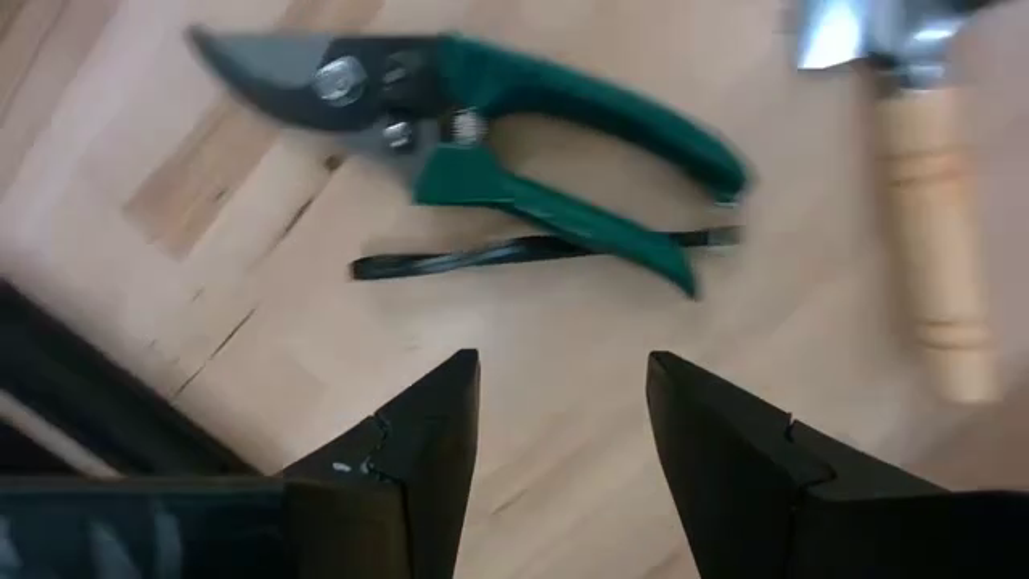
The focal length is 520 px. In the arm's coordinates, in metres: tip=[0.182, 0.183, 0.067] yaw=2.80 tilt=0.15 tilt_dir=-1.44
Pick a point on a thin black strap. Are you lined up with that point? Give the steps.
Thin black strap: pixel (531, 254)
Going straight down, the gripper lands at: (562, 306)
Gap right in the image ≈ -0.010 m
Gap up in the image ≈ 0.019 m
Image right, in the arm's axes = (cos(yaw), sin(yaw)) = (cos(2.80), sin(2.80)) = (-0.942, 0.335)
Image up, in the arm's axes = (-sin(yaw), cos(yaw)) = (-0.335, -0.942)
Move = gap right · image right + gap up · image up = -0.010 · (-0.942, 0.335) + 0.019 · (-0.335, -0.942) = (0.003, -0.021) m
Target = tip + move = (0.182, 0.183) + (0.003, -0.021) = (0.185, 0.162) m
Distance to move = √(0.003² + (-0.021)²) = 0.021 m
Lined up (within 0.02 m)? 0.021 ≥ 0.02, so no
